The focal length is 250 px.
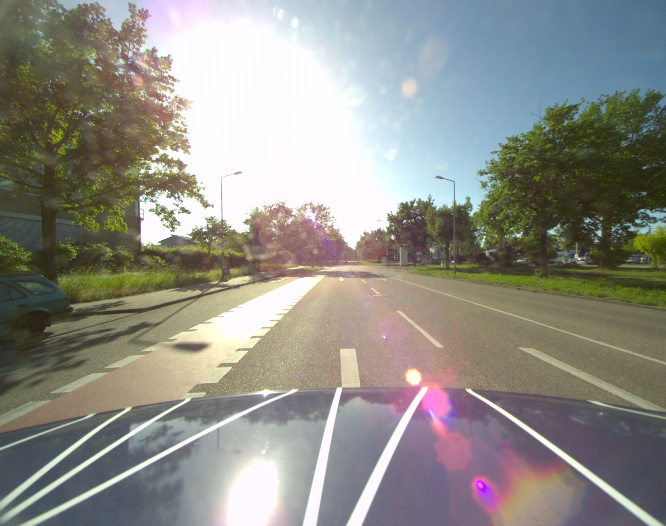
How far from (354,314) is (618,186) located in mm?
13842

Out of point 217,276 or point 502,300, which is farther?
point 217,276

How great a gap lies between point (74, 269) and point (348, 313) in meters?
20.8

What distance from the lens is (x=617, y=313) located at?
25.2 feet

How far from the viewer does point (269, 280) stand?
22.5 m

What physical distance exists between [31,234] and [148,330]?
18.5 m

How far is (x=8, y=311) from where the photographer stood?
5.34 meters

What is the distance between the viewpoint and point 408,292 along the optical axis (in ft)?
40.5

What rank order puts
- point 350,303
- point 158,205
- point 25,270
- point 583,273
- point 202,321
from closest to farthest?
point 202,321 → point 350,303 → point 25,270 → point 158,205 → point 583,273

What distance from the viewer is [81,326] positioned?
7267 millimetres

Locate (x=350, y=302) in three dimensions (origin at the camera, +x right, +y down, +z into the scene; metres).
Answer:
(0.69, 1.51, 9.53)

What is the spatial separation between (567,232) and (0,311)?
20.3 meters

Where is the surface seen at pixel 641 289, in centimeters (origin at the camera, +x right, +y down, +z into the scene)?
(1312, 114, 1033)

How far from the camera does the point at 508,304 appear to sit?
9.26 meters

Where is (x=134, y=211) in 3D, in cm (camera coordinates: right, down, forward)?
(-1943, -508, 2529)

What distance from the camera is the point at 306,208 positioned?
39.7 meters

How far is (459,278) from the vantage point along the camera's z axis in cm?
1966

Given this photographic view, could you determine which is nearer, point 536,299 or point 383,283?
point 536,299

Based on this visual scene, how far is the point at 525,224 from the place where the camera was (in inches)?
719

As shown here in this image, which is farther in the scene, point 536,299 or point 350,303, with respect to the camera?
point 536,299

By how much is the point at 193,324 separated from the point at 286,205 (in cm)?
4057

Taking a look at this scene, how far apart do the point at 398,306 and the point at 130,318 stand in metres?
8.67

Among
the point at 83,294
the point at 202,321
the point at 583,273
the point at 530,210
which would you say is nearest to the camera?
the point at 202,321
